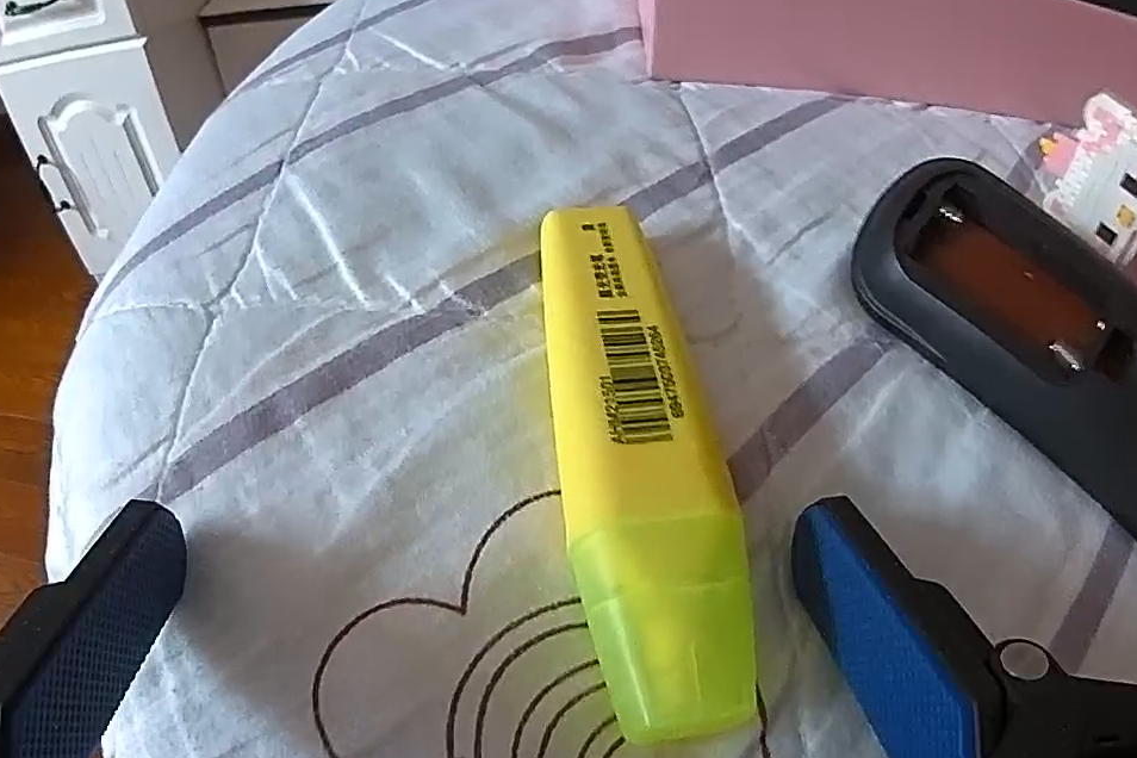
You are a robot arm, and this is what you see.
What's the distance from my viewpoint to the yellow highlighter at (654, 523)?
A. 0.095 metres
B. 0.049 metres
A

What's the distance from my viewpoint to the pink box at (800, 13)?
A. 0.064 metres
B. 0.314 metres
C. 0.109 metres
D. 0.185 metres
D

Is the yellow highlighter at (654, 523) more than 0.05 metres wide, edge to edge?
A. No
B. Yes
A

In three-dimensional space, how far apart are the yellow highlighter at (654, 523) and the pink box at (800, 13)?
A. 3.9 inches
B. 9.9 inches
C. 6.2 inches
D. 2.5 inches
C

